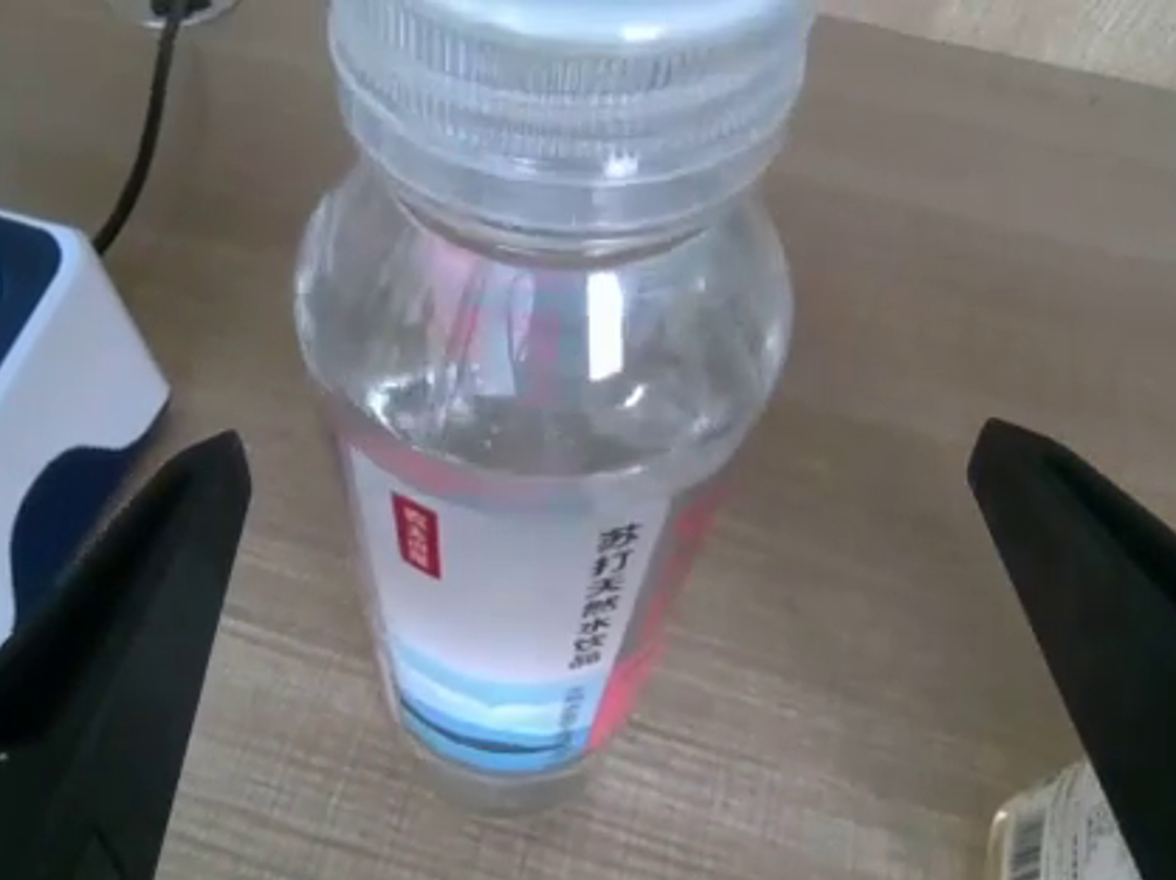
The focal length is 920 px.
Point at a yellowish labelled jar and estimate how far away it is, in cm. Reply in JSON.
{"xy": [1078, 853], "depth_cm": 18.1}
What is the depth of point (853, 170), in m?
0.348
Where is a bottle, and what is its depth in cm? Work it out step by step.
Position in the image: (551, 565)
Edges: (307, 366), (768, 400)
Span in pixels = √((768 − 307)² + (400 − 366)²) = 462 px
Physical span ≈ 4.8 cm
Depth = focal length × physical span / span in pixels = 920 × 4.8 / 462 = 9.6 cm
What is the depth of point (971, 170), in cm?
35.2
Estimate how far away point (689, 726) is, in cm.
23.3
